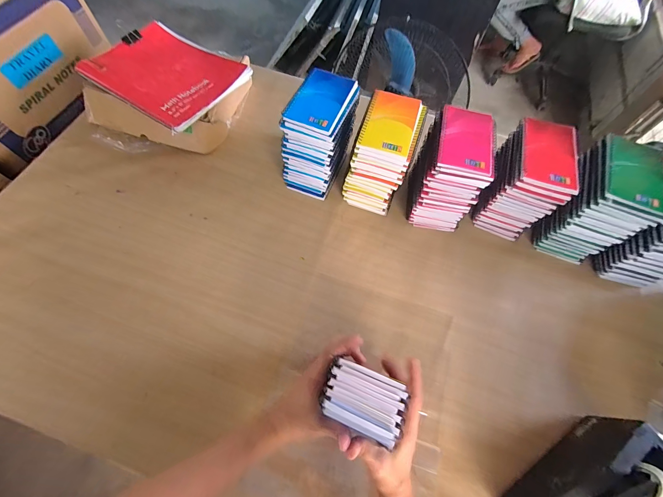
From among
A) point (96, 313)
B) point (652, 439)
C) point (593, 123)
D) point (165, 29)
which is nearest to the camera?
point (652, 439)

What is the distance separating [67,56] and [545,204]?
44.47 inches

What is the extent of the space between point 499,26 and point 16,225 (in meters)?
2.81

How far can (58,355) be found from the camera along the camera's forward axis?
46.6 cm

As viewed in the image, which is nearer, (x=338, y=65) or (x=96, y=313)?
(x=96, y=313)

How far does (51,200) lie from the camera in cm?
55.5

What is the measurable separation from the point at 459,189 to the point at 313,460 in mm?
466

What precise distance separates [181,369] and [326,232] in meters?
0.33

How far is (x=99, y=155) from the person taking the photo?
62.2cm

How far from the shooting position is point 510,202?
0.50 metres

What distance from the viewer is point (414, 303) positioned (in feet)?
1.69

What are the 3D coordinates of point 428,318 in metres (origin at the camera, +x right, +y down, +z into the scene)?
(0.166, 0.120, 0.505)

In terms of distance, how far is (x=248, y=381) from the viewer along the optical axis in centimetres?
44.1

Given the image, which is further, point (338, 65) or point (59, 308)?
point (338, 65)

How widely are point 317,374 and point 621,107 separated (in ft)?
8.34

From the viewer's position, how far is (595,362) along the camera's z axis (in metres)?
0.51

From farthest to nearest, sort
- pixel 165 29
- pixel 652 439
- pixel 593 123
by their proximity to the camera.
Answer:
pixel 593 123 → pixel 165 29 → pixel 652 439

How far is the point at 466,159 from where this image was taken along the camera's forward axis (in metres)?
0.45

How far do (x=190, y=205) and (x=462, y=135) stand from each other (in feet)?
1.67

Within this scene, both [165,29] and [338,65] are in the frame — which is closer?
[165,29]

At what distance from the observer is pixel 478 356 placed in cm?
48.3

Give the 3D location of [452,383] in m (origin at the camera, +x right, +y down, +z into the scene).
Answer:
(0.189, 0.211, 0.459)

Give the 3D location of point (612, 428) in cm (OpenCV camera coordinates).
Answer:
(37.9, 24.3, 39.8)
